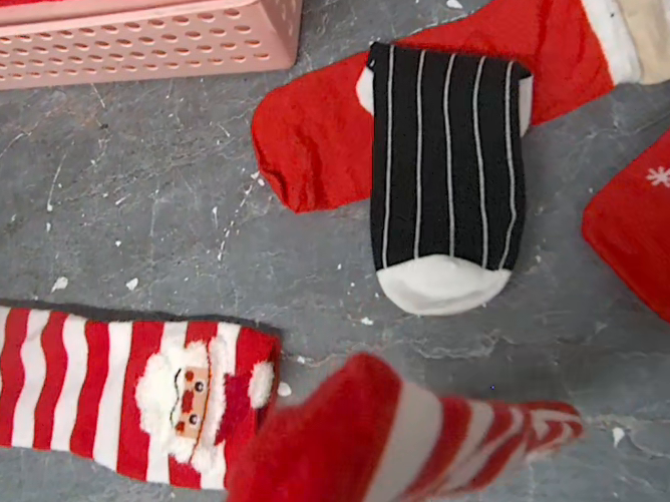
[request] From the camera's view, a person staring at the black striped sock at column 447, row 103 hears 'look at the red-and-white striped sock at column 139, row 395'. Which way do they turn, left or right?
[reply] left
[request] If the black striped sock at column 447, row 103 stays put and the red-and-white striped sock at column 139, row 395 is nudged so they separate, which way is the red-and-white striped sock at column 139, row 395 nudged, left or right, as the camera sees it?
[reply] left
